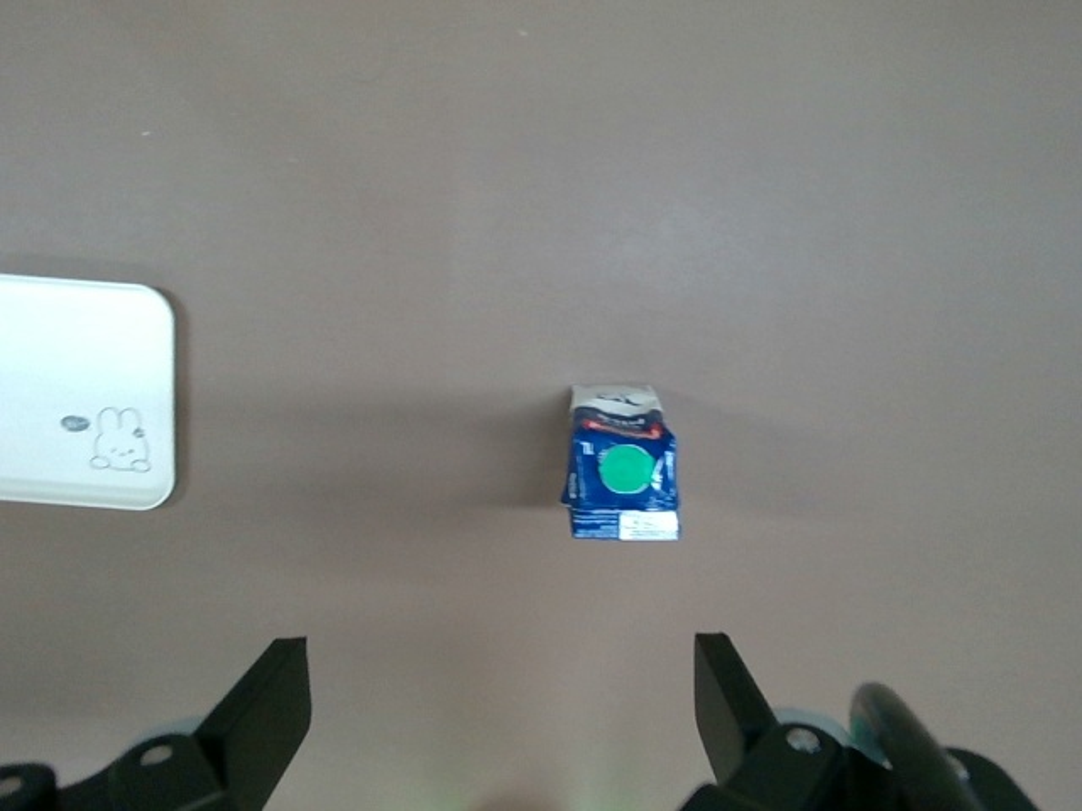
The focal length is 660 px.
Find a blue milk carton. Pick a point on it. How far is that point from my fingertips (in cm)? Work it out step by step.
Where the fingertips would meet: at (502, 646), depth ≈ 16.4 cm
Blue milk carton: at (621, 497), depth ≈ 42.9 cm
Forward = object depth - fingertip depth = 42.9 - 16.4 = 26.5 cm
Right of the fingertips ≈ 6.1 cm
Down from the fingertips ≈ -0.1 cm
Straight-line distance = sqrt(forward^2 + right^2 + down^2) = sqrt(26.5^2 + 6.1^2 + (-0.1)^2) = 27.2 cm
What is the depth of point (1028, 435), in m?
0.613
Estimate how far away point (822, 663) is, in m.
0.651
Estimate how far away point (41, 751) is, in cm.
69.2
